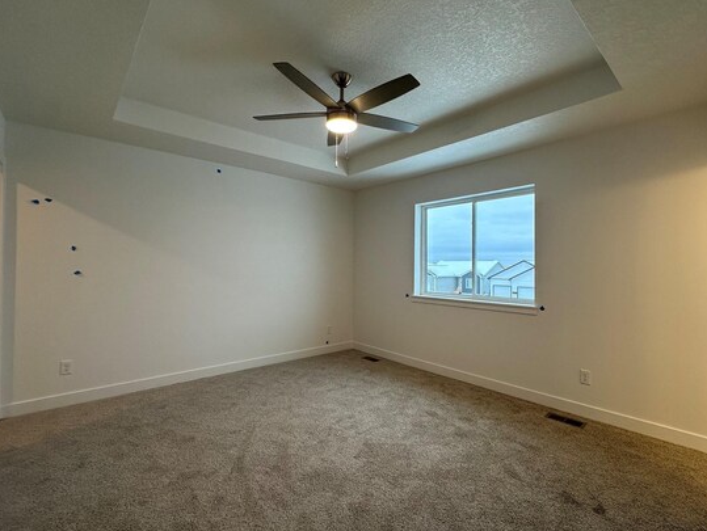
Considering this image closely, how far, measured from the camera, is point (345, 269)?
5.22 meters

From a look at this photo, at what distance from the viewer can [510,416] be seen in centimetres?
292

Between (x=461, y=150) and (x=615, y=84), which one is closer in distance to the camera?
(x=615, y=84)

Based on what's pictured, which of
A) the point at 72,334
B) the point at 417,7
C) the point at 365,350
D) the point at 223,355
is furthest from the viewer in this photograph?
the point at 365,350

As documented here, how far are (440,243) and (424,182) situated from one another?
75 centimetres

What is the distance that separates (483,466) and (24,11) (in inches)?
132

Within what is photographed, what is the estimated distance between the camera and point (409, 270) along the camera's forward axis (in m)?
4.47

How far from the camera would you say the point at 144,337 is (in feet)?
11.9

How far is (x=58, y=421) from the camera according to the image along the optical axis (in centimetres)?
290

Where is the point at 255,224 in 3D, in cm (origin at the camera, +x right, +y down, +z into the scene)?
(-117, -49, 434)

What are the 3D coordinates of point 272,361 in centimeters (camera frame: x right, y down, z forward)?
(-99, 117, 446)

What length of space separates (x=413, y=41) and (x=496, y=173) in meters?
1.89

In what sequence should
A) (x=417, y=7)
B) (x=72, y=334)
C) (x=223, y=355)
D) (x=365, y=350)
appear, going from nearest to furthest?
(x=417, y=7)
(x=72, y=334)
(x=223, y=355)
(x=365, y=350)

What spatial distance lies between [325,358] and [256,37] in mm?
3644

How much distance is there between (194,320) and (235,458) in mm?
1969

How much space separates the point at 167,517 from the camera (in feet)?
5.90

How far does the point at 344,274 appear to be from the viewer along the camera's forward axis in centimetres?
521

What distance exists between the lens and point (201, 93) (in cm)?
284

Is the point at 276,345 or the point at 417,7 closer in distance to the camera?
the point at 417,7

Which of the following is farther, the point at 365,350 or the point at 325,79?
the point at 365,350

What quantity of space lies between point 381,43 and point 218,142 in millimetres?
1981

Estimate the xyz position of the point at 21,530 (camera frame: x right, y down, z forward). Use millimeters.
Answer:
(-1516, 1214, 1731)

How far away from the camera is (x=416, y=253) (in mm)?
4416
